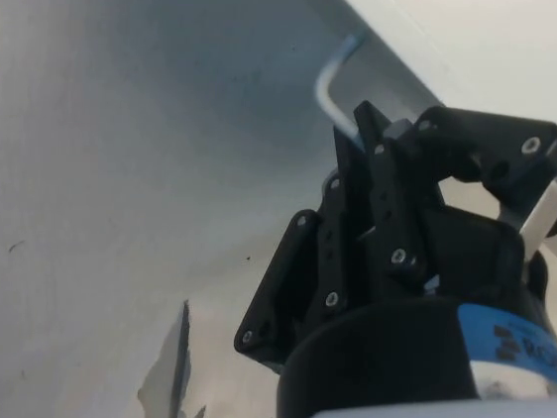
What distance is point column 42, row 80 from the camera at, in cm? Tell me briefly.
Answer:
The z-distance from the camera to point column 42, row 80 is 47.9 centimeters.
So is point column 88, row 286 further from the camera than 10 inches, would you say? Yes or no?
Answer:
Yes.
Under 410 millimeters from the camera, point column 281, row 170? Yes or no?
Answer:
No.
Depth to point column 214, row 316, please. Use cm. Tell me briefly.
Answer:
The camera sees point column 214, row 316 at a depth of 56.9 centimeters.
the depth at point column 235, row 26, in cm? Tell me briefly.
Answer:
The z-distance from the camera to point column 235, row 26 is 48.9 centimeters.
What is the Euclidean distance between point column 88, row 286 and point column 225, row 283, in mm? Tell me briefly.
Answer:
The Euclidean distance from point column 88, row 286 to point column 225, row 283 measures 121 millimeters.
